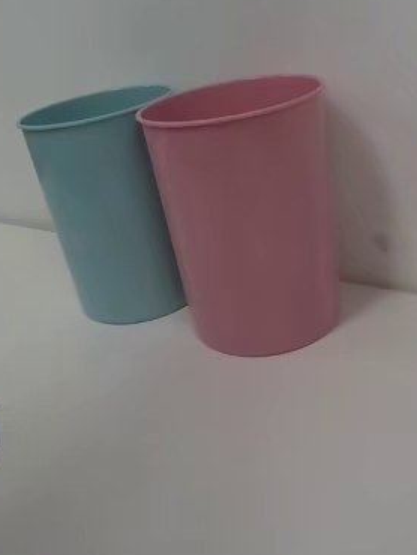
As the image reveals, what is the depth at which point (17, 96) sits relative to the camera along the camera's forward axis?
33.22 inches

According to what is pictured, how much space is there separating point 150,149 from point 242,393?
0.728 ft

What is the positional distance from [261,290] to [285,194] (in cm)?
8.8

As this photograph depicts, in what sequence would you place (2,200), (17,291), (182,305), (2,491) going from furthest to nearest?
(2,200) > (17,291) > (182,305) > (2,491)

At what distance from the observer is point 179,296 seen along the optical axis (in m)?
0.642

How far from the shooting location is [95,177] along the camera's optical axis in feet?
1.845

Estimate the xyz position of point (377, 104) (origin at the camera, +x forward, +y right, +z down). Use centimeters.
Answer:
(52.6, 15.3, -15.8)

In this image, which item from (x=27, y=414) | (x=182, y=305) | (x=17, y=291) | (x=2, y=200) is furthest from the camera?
(x=2, y=200)

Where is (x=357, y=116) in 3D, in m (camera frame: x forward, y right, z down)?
(0.543, 0.139, -0.151)

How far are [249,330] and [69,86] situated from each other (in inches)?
17.17

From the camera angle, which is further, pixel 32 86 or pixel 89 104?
pixel 32 86

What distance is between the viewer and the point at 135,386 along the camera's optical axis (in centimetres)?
54.1

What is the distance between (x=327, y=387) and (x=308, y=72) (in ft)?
0.957

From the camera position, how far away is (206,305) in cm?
54.6

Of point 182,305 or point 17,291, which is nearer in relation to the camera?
point 182,305

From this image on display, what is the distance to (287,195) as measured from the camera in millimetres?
478

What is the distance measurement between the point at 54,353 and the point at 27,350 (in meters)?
0.036

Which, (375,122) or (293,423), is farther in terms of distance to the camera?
(375,122)

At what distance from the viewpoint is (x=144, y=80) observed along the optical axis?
2.229 ft

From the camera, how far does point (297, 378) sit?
507 mm

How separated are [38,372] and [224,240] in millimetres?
238

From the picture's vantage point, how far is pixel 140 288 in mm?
623

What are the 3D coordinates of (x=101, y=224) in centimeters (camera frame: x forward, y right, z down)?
(58.7, -10.6, -5.3)
